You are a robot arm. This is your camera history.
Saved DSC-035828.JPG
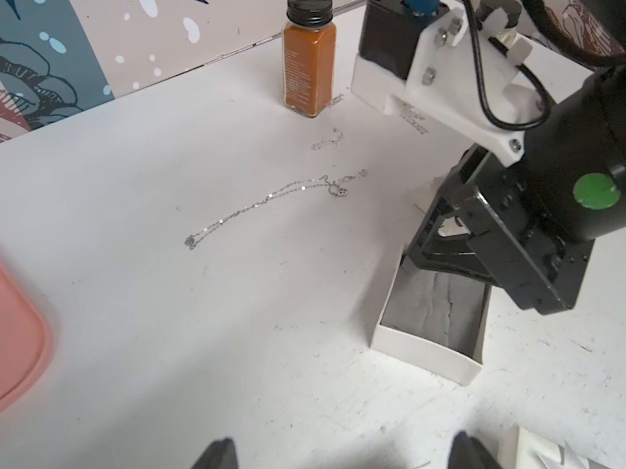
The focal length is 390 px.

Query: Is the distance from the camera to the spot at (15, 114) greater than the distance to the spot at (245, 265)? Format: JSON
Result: {"value": true}
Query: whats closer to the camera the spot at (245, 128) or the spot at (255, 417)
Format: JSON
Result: {"value": "spot at (255, 417)"}
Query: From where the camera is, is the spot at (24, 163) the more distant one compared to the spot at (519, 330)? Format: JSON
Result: {"value": true}
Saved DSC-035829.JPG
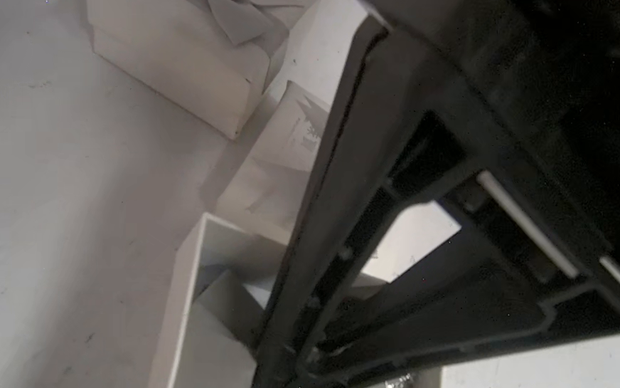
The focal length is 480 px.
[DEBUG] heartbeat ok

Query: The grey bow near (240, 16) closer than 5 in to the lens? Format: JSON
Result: {"value": false}
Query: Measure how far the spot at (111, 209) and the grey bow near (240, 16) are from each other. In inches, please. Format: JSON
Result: {"value_in": 3.4}
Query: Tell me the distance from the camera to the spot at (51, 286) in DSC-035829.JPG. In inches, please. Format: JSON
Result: {"value_in": 6.3}
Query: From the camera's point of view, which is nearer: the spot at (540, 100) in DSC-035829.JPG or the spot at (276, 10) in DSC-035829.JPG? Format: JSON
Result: {"value": "spot at (540, 100) in DSC-035829.JPG"}
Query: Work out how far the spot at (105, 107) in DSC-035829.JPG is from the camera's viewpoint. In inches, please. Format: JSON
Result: {"value_in": 8.2}
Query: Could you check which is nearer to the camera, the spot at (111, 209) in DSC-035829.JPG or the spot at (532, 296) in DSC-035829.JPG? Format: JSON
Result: {"value": "spot at (532, 296) in DSC-035829.JPG"}
